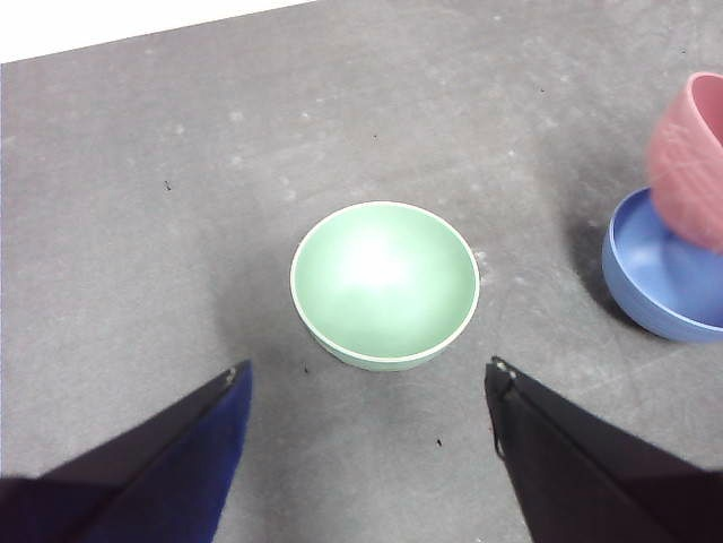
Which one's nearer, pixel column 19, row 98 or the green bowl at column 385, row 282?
The green bowl at column 385, row 282 is nearer.
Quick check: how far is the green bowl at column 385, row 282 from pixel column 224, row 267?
Straight line: 6.2in.
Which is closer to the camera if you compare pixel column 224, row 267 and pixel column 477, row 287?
Going with pixel column 477, row 287.
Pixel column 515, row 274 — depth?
It's about 19.7in away.
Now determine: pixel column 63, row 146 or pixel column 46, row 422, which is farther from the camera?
That would be pixel column 63, row 146.
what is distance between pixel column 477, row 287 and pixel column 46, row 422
I'd say 14.2in.
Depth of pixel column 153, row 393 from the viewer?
Close to 16.9in.
